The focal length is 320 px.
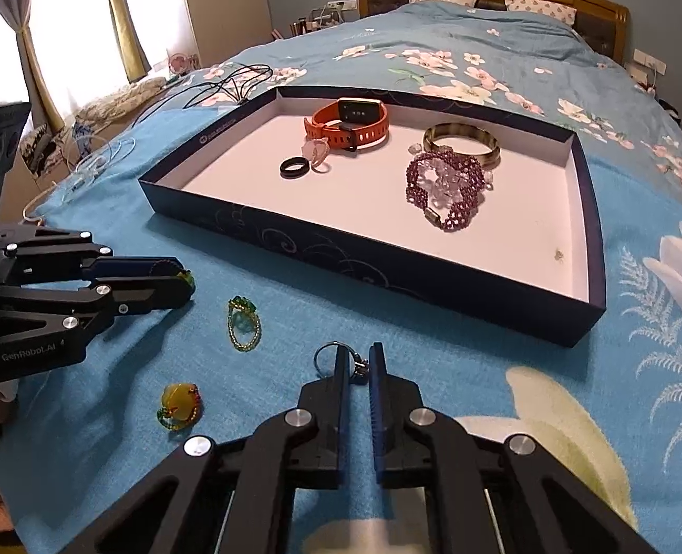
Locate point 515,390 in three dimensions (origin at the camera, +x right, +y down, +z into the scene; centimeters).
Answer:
(7.1, 4.7, 11.3)

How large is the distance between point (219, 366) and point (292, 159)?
16.5 cm

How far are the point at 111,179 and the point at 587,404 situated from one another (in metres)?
0.429

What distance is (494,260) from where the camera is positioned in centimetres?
15.8

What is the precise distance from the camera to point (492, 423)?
0.107m

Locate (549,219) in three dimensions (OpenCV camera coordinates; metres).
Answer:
(0.133, -0.037, 0.173)

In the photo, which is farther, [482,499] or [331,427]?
[331,427]

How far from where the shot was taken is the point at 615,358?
4.32 inches

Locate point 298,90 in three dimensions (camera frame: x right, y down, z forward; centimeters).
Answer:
(-4.6, -19.4, 29.4)

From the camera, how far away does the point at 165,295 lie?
0.151 metres

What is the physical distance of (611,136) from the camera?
0.434m

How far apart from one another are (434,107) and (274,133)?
0.495 feet

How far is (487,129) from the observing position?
230 mm

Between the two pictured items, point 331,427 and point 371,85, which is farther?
point 371,85

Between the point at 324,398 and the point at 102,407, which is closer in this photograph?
the point at 324,398

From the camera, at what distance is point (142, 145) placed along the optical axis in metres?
0.339

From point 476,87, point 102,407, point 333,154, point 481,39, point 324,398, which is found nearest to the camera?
point 324,398

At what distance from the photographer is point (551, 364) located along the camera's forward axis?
4.58 inches

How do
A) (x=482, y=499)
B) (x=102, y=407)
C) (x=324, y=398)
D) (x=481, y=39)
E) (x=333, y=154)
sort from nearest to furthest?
(x=482, y=499), (x=324, y=398), (x=102, y=407), (x=333, y=154), (x=481, y=39)

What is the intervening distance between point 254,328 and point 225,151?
0.201 metres

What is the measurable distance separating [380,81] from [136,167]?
1.336ft

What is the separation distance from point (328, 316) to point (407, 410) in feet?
0.232

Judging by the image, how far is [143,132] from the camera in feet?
1.235
